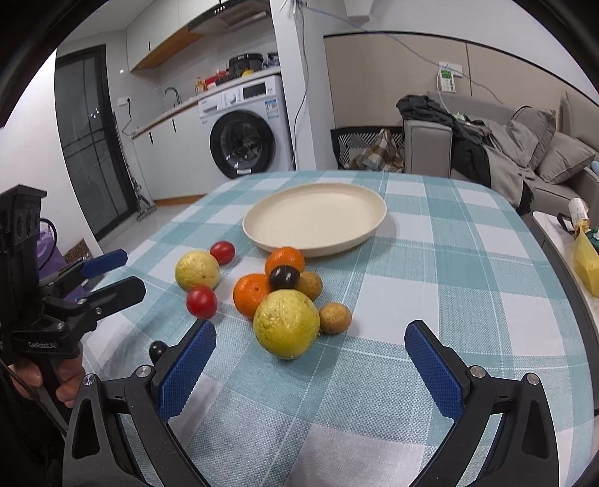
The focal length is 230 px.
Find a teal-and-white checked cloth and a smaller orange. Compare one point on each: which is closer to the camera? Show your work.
Teal-and-white checked cloth: pixel (344, 415), depth ≈ 12.3 cm
Smaller orange: pixel (252, 288), depth ≈ 18.6 cm
Comparison: 12.3 < 18.6
Closer: teal-and-white checked cloth
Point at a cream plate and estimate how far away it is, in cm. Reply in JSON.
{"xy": [325, 218], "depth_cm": 32.2}
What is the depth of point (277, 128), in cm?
111.7
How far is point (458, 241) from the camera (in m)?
0.25
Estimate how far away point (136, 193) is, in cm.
179.4
